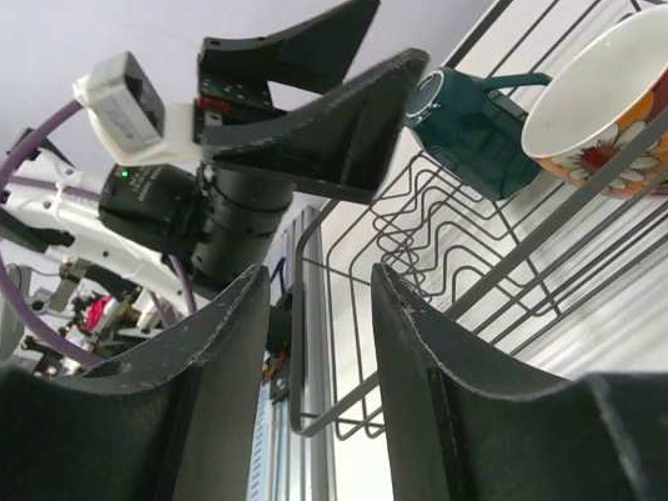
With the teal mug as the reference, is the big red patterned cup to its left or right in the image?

Right

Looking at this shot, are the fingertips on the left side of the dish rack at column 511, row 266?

Yes

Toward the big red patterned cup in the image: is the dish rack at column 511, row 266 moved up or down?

Up

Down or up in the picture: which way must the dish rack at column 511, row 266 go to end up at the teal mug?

Up

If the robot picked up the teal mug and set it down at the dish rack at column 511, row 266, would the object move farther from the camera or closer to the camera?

Closer

